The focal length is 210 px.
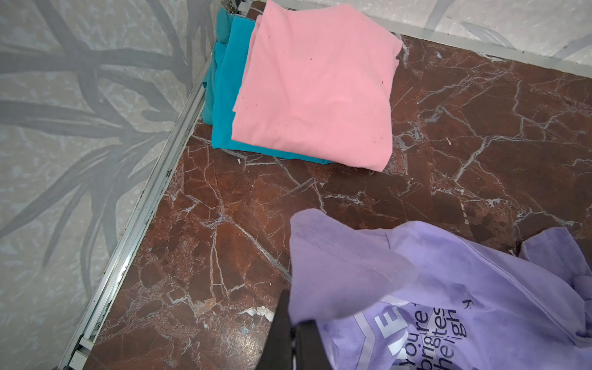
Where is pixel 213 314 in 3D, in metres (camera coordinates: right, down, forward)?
(-0.116, 0.172, 0.294)

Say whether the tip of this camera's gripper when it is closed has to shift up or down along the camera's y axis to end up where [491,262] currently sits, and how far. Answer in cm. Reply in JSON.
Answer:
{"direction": "down", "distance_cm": 2.5}

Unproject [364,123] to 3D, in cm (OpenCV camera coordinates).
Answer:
(9.6, -7.8, 28.4)

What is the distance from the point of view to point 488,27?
0.34 m

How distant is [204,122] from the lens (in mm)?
345

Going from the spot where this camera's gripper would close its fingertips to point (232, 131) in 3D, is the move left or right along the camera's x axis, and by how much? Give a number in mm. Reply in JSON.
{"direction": "left", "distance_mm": 83}

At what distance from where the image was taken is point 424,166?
0.31 m

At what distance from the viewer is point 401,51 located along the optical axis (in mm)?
350

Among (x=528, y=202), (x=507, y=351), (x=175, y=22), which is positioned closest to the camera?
(x=507, y=351)

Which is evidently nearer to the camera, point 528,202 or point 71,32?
point 71,32

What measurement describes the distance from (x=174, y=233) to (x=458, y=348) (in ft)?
1.33

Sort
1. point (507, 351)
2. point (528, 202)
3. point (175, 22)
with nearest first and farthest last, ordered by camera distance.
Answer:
point (507, 351)
point (528, 202)
point (175, 22)

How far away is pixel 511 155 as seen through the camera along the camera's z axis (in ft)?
0.98

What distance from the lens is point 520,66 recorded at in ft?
1.07

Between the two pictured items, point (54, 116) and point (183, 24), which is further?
point (183, 24)

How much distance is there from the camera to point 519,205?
28.6 centimetres

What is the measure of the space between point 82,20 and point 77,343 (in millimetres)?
429

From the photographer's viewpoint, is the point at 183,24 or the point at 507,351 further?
the point at 183,24

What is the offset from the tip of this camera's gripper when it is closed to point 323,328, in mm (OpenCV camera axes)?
(37, 121, 170)

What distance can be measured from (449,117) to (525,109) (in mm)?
109

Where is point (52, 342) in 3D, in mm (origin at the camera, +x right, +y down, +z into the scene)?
(-385, 234, 329)

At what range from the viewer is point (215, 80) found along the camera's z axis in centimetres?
32.1

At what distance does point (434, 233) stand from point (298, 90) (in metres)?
0.24

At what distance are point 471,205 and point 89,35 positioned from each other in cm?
54.4

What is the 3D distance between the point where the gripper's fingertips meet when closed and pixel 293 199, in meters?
0.23

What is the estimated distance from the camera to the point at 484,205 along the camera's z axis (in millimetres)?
290

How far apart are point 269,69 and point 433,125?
0.26 m
